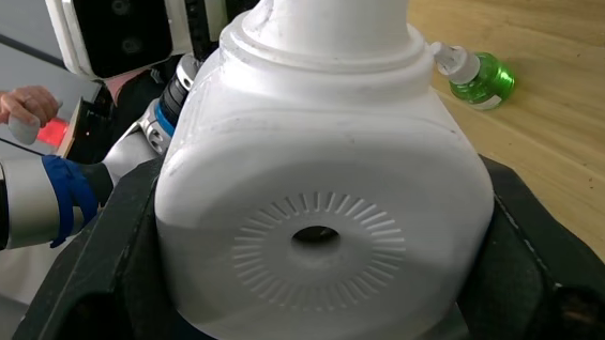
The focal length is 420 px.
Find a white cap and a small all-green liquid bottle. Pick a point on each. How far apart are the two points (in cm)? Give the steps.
White cap: pixel (457, 63), depth ≈ 33.1 cm
Small all-green liquid bottle: pixel (481, 80), depth ≈ 33.8 cm
Gap in the image plane ≈ 2.6 cm
Depth gap = 33.8 − 33.1 = 0.7 cm
Straight-line distance = √(gap in the image plane² + depth gap²) = √(2.6² + 0.7²) = 2.7 cm
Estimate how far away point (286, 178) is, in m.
0.063
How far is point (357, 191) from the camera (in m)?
0.064
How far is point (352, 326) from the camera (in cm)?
8.2
